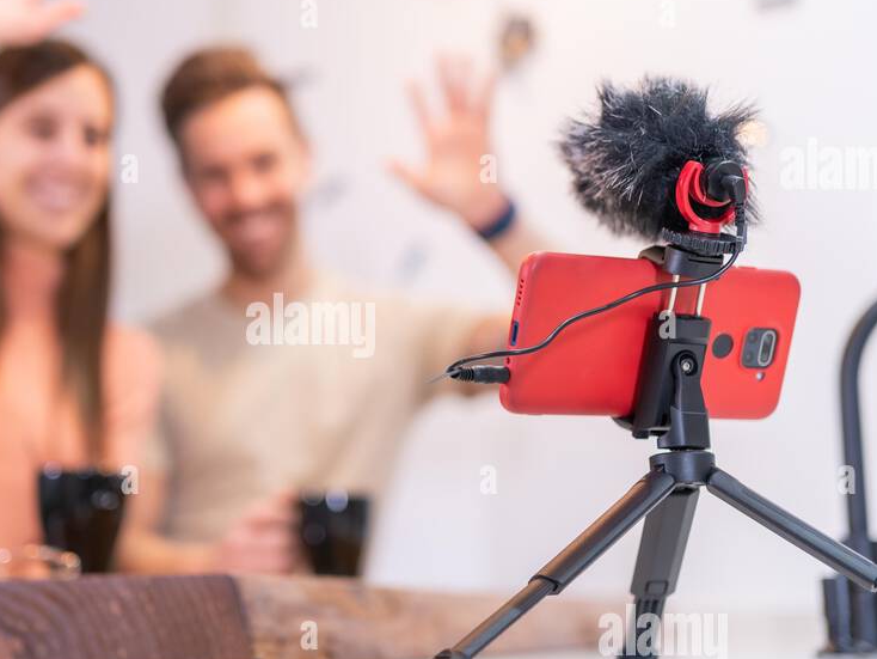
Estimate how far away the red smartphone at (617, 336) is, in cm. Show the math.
Edges: (509, 330), (790, 351)
Real size across the line of sight ≈ 15.5 cm
Size in the image = √((790 - 509)² + (351 - 330)²) = 282 px
Focal length ≈ 1330 px
Distance = focal length × real size / size in the image = 1330 × 15.5 / 282 = 73.1 cm
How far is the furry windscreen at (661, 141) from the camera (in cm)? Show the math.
Edges: (556, 146), (748, 146)
Real size across the line of sight ≈ 10.5 cm
Size in the image = 748 - 556 = 192 px
Distance = focal length × real size / size in the image = 1330 × 10.5 / 192 = 72.7 cm
